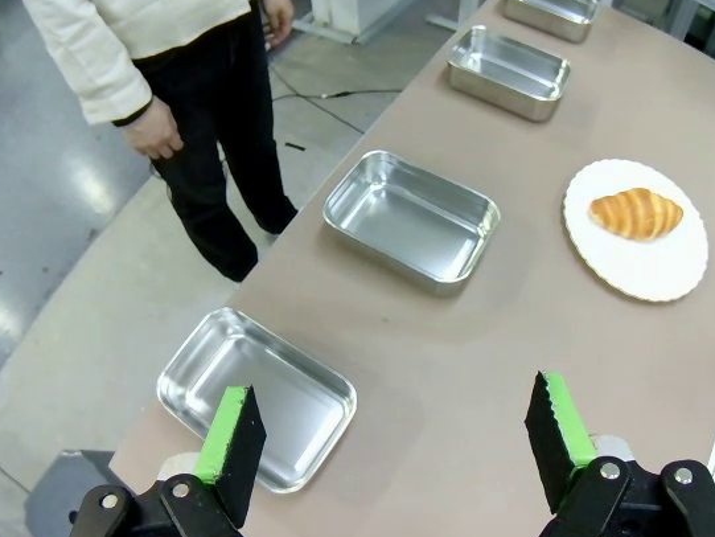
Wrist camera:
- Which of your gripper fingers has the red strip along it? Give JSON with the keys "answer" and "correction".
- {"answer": null, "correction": "Neither finger has a red strip; the strips on both are bright green."}
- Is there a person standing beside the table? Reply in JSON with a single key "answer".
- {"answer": "yes"}
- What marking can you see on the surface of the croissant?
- It has curved stripes of lighter and darker golden brown running across it.
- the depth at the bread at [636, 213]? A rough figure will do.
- 54 cm
